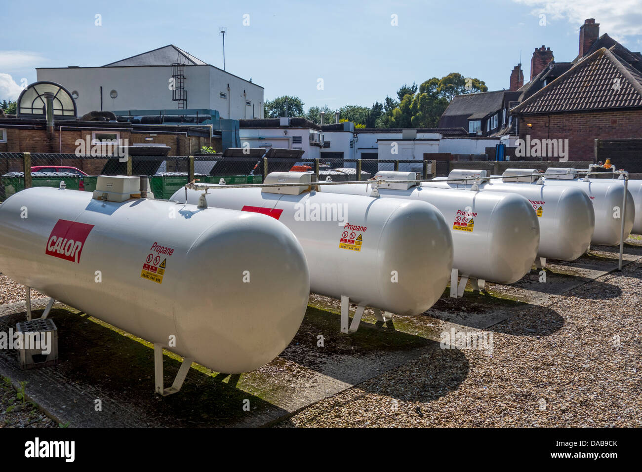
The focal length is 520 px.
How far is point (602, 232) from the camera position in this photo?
13773 mm

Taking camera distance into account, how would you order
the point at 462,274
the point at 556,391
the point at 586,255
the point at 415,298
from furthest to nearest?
the point at 586,255, the point at 462,274, the point at 415,298, the point at 556,391

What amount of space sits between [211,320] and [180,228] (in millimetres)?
1058

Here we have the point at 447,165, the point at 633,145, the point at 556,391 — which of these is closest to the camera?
the point at 556,391

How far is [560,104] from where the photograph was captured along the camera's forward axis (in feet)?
89.6

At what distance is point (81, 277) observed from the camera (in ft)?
20.1

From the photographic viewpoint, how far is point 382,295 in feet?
23.5

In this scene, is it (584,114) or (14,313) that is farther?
(584,114)

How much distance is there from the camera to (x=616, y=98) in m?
25.6

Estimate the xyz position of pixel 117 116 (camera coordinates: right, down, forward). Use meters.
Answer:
(-17.90, -10.50, 46.22)

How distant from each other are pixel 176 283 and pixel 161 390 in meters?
1.39

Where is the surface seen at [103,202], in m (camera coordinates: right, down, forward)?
(-2.79, -0.43, 6.74)

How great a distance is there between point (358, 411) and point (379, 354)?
164 centimetres

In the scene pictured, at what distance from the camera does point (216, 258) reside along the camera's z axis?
4918 millimetres

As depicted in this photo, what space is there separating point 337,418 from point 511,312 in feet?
16.5

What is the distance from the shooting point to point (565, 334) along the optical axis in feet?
26.5

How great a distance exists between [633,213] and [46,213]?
1407cm

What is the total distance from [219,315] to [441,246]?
3742 millimetres

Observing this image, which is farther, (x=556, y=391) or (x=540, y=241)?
(x=540, y=241)

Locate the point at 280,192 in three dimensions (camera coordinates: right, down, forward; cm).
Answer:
(-69, -74, 888)

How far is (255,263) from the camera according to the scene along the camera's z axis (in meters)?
5.02

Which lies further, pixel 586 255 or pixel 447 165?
pixel 447 165

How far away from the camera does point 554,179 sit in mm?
14805
